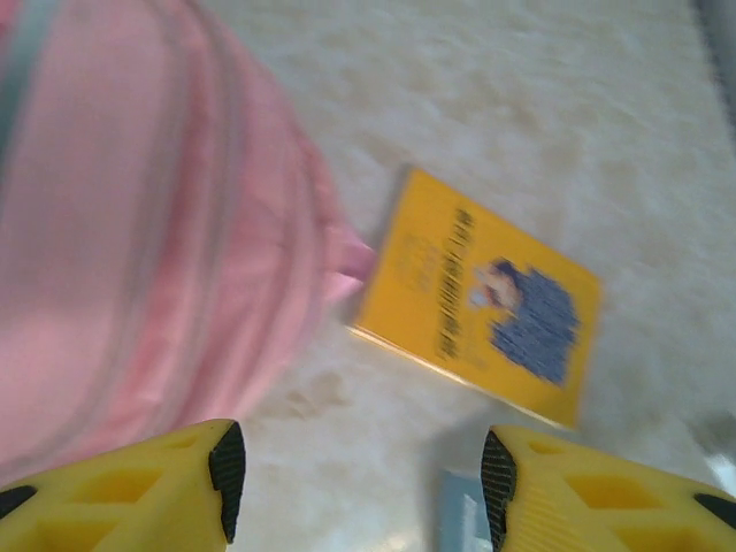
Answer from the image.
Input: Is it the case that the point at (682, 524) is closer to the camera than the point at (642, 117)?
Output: Yes
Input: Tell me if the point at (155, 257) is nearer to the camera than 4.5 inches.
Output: No
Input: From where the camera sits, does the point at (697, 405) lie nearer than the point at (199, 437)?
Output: No
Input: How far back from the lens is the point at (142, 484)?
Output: 2.8 inches
